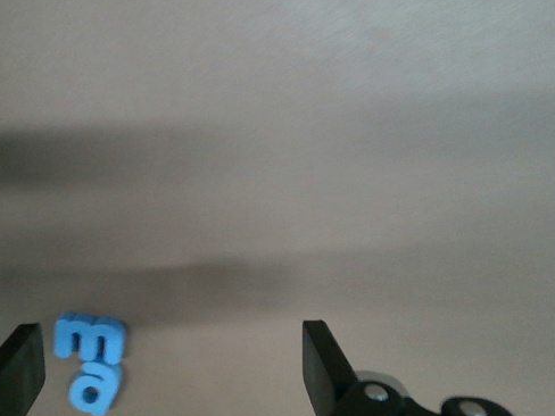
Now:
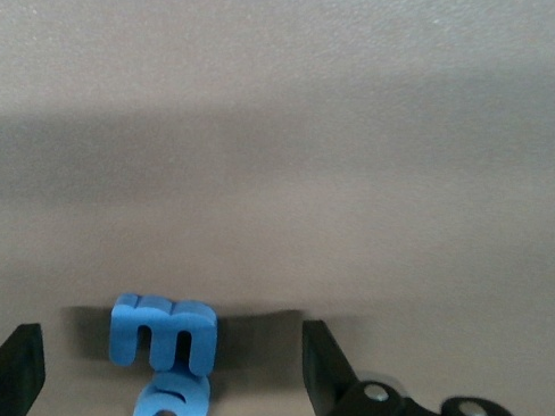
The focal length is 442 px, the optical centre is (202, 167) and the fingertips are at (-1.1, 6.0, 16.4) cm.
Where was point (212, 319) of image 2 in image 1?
[119, 330]
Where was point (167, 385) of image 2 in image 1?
[91, 371]
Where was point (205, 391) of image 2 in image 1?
[116, 373]
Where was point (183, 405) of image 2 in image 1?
[102, 383]
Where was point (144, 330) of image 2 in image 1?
[75, 335]
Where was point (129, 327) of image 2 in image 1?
[66, 334]
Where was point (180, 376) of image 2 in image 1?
[99, 364]
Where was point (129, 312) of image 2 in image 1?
[66, 324]
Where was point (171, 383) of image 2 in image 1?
[93, 369]
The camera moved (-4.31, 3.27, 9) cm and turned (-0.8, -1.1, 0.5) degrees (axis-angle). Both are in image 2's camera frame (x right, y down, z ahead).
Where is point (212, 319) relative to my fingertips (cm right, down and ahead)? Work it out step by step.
Same point in image 1: (119, 330)
Lens distortion: small
With the camera's turn undone = (119, 330) rotated by (0.8, 1.1, -0.5) degrees = (130, 323)
Shift in x = 130 - 212 = -82 px
Pixels from centre = 130 - 202 = -72 px
Depth = (focal length * move right - pixels from centre * move ahead) / shift = (442 * (-4.31) - (-72) * 9) / (-82) = (-1905.02 - (-648)) / (-82) = -1257.02 / (-82) = 15.3 cm
Right of the camera = (x - centre x) * depth / focal length = (212 - 202) * 15.3 / 442 = 0.3 cm
Down from the camera = (y - centre y) * depth / focal length = (319 - 167) * 15.3 / 442 = 5.3 cm
From the fingertips = (right, down, depth) - fingertips = (0.3, 5.3, 15.3) - (-1.1, 6.0, 16.4) = (1.4, -0.7, -1.1) cm
Between the fingers? yes
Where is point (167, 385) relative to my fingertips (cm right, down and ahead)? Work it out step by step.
Same point in image 1: (91, 371)
Lens distortion: small
With the camera's turn undone = (91, 371) rotated by (0.8, 1.1, -0.5) degrees = (102, 364)
Shift in x = 102 - 167 = -65 px
Pixels from centre = 102 - 202 = -100 px
Depth = (focal length * move right - pixels from centre * move ahead) / shift = (442 * (-4.31) - (-100) * 9) / (-65) = (-1905.02 - (-900)) / (-65) = -1005.02 / (-65) = 15.5 cm
Right of the camera = (x - centre x) * depth / focal length = (167 - 202) * 15.5 / 442 = -1.2 cm
Down from the camera = (y - centre y) * depth / focal length = (385 - 167) * 15.5 / 442 = 7.6 cm
From the fingertips = (right, down, depth) - fingertips = (-1.2, 7.6, 15.5) - (-1.1, 6.0, 16.4) = (-0.1, 1.6, -0.9) cm
Between the fingers? maybe
